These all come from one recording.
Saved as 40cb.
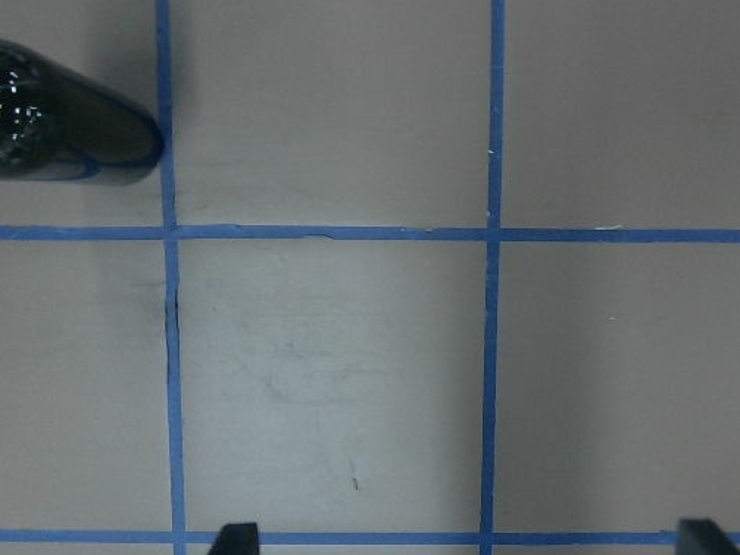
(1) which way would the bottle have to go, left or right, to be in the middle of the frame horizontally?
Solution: right
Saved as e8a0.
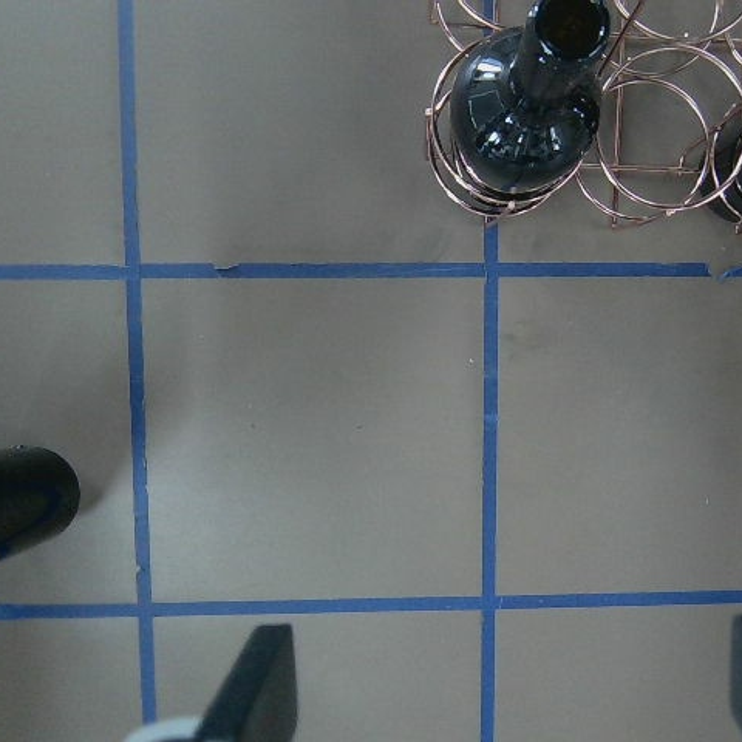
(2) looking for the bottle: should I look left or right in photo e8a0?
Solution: right
